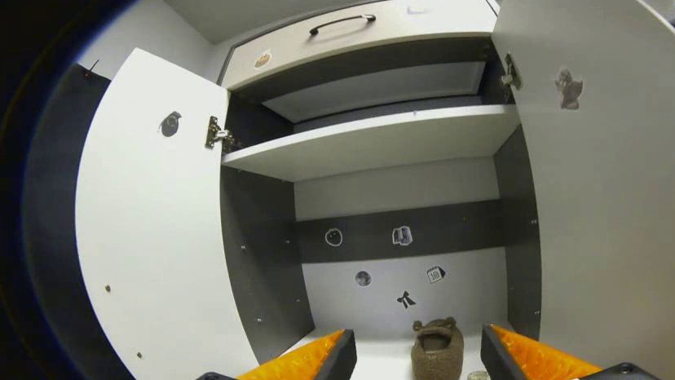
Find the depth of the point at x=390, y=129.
The depth is 0.342 m.
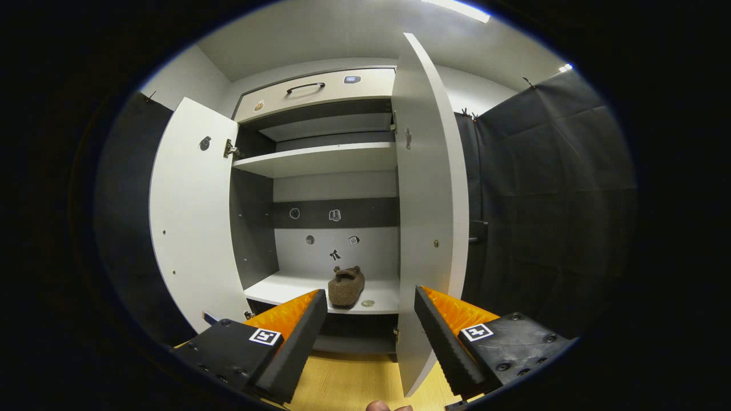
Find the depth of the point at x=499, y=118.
The depth is 0.730 m.
